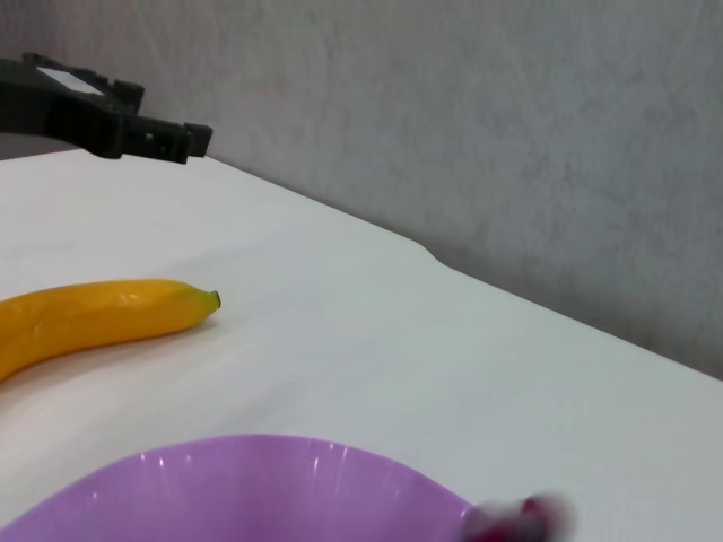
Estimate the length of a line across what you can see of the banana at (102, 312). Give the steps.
Physical span: about 4.0 cm
Endpoints: (94, 283), (111, 344)
Apparent span = sqrt((111 - 94)^2 + (344 - 283)^2) = 63 px
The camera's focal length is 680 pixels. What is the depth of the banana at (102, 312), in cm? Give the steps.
Depth = focal length * physical span / apparent span = 680 * 4.0 / 63 = 43.2 cm
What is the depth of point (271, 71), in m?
0.756
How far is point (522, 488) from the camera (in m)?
0.375
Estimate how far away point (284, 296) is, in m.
0.532
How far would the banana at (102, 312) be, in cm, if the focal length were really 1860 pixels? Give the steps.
Depth = focal length * physical span / apparent span = 1860 * 4.0 / 63 = 118.1 cm
